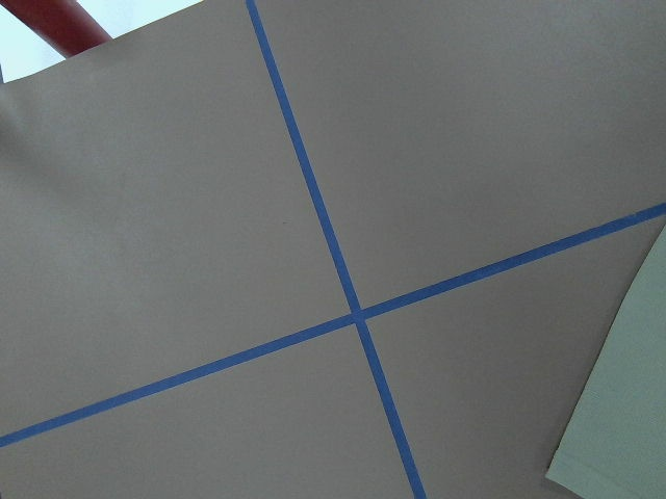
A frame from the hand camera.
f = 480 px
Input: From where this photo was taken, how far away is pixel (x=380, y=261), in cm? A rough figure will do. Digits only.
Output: 47
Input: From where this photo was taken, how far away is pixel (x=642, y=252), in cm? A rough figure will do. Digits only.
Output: 43
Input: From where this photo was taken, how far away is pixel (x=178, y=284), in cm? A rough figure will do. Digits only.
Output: 49
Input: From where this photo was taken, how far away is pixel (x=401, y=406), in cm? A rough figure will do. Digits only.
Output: 44
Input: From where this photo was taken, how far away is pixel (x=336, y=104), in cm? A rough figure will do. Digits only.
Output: 50
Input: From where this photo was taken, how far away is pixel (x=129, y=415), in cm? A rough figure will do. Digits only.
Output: 48
